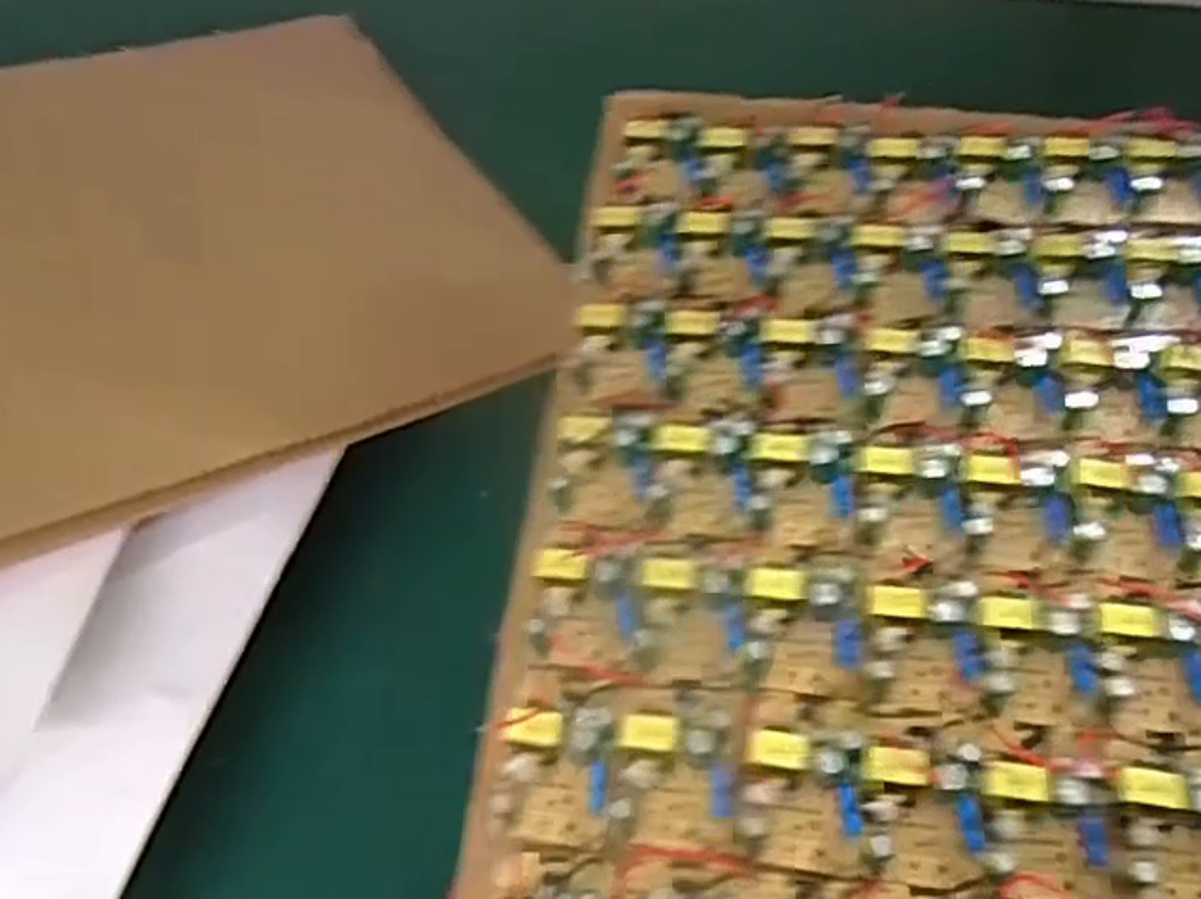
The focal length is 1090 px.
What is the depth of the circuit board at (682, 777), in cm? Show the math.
Edges: (672, 692), (672, 859)
Physical size ≈ 5.1 cm
Size in the image = 859 - 692 = 167 px
Distance = focal length · physical size / size in the image = 1090 · 5.1 / 167 = 33.3 cm
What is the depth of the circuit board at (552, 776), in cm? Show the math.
Edges: (530, 671), (581, 850)
Physical size ≈ 5.7 cm
Size in the image = √((581 - 530)² + (850 - 671)²) = 186 px
Distance = focal length · physical size / size in the image = 1090 · 5.7 / 186 = 33.4 cm
